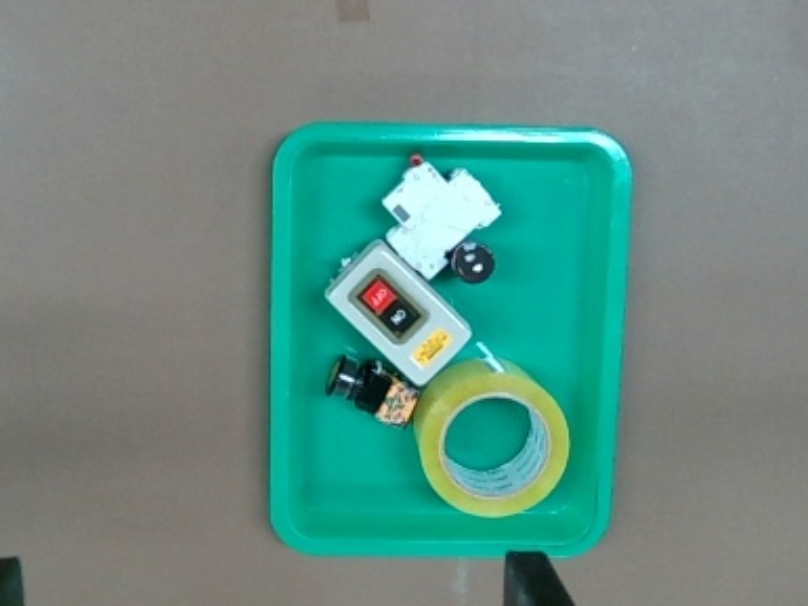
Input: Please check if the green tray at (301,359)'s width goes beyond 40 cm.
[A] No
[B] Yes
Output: A
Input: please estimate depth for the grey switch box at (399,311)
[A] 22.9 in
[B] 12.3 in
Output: A
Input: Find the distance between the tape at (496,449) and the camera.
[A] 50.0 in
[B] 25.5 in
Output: B
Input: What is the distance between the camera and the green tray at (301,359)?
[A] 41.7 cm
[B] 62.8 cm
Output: B
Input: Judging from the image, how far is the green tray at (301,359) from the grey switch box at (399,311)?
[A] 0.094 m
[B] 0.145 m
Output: A
